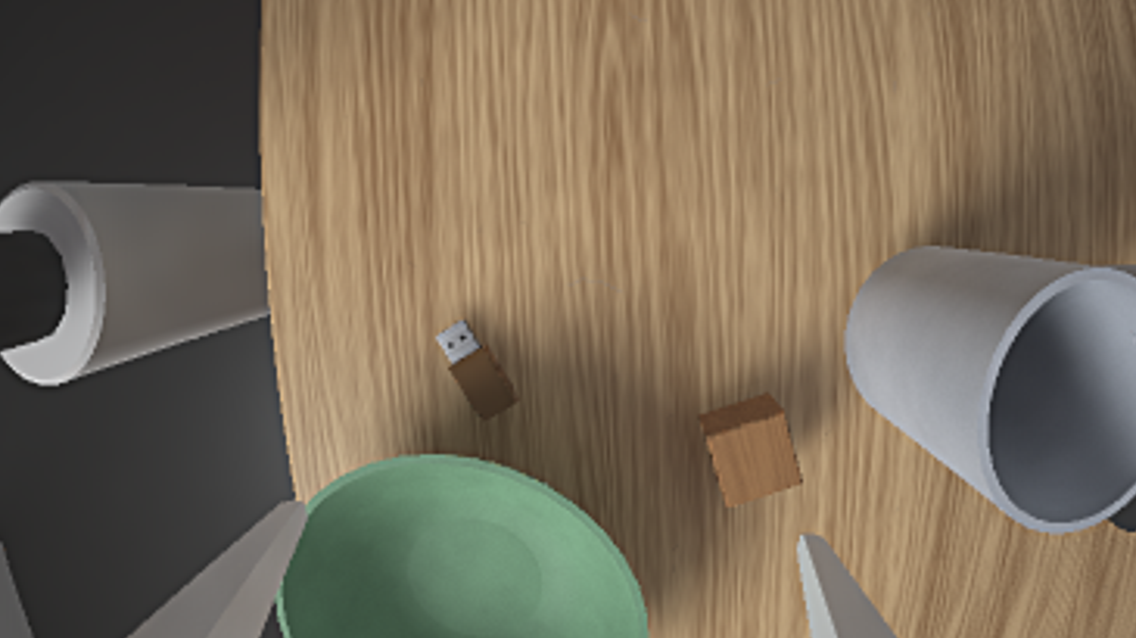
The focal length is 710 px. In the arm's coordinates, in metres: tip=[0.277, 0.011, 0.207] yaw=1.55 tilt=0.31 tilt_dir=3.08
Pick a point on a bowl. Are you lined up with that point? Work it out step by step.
Bowl: pixel (462, 614)
Where the gripper would land: (586, 346)
Offset right in the picture ≈ -0.048 m
Offset up in the picture ≈ -0.115 m
Picture right, in the arm's axes = (cos(yaw), sin(yaw)) = (cos(1.55), sin(1.55)) = (0.021, 1.000)
Picture up, in the arm's axes = (-sin(yaw), cos(yaw)) = (-1.000, 0.021)
Move = offset right · picture right + offset up · picture up = -0.048 · (0.021, 1.000) + (-0.115) · (-1.000, 0.021) = (0.114, -0.050) m
Goal = tip + move = (0.277, 0.011) + (0.114, -0.050) = (0.391, -0.039) m
Distance to move = √(0.114² + (-0.050)²) = 0.124 m
Lined up (within 0.02 m)? 0.124 ≥ 0.02, so no
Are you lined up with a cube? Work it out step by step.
Cube: pixel (751, 449)
Where the gripper would land: (586, 346)
Offset right in the picture ≈ 0.059 m
Offset up in the picture ≈ -0.029 m
Picture right, in the arm's axes = (cos(yaw), sin(yaw)) = (cos(1.55), sin(1.55)) = (0.021, 1.000)
Picture up, in the arm's axes = (-sin(yaw), cos(yaw)) = (-1.000, 0.021)
Move = offset right · picture right + offset up · picture up = 0.059 · (0.021, 1.000) + (-0.029) · (-1.000, 0.021) = (0.030, 0.058) m
Goal = tip + move = (0.277, 0.011) + (0.030, 0.058) = (0.307, 0.069) m
Distance to move = √(0.030² + 0.058²) = 0.065 m
Lined up (within 0.02 m)? 0.065 ≥ 0.02, so no
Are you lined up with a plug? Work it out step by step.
Plug: pixel (477, 371)
Where the gripper would land: (586, 346)
Offset right in the picture ≈ -0.038 m
Offset up in the picture ≈ -0.010 m
Picture right, in the arm's axes = (cos(yaw), sin(yaw)) = (cos(1.55), sin(1.55)) = (0.021, 1.000)
Picture up, in the arm's axes = (-sin(yaw), cos(yaw)) = (-1.000, 0.021)
Move = offset right · picture right + offset up · picture up = -0.038 · (0.021, 1.000) + (-0.010) · (-1.000, 0.021) = (0.009, -0.038) m
Goal = tip + move = (0.277, 0.011) + (0.009, -0.038) = (0.286, -0.027) m
Distance to move = √(0.009² + (-0.038)²) = 0.039 m
Lined up (within 0.02 m)? 0.039 ≥ 0.02, so no
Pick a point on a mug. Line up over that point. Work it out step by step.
Mug: pixel (1053, 381)
Where the gripper would land: (586, 346)
Offset right in the picture ≈ 0.164 m
Offset up in the picture ≈ 0.002 m
Picture right, in the arm's axes = (cos(yaw), sin(yaw)) = (cos(1.55), sin(1.55)) = (0.021, 1.000)
Picture up, in the arm's axes = (-sin(yaw), cos(yaw)) = (-1.000, 0.021)
Move = offset right · picture right + offset up · picture up = 0.164 · (0.021, 1.000) + 0.002 · (-1.000, 0.021) = (0.001, 0.164) m
Goal = tip + move = (0.277, 0.011) + (0.001, 0.164) = (0.278, 0.175) m
Distance to move = √(0.001² + 0.164²) = 0.164 m
Lined up already (within 0.02 m)? 0.164 ≥ 0.02, so no
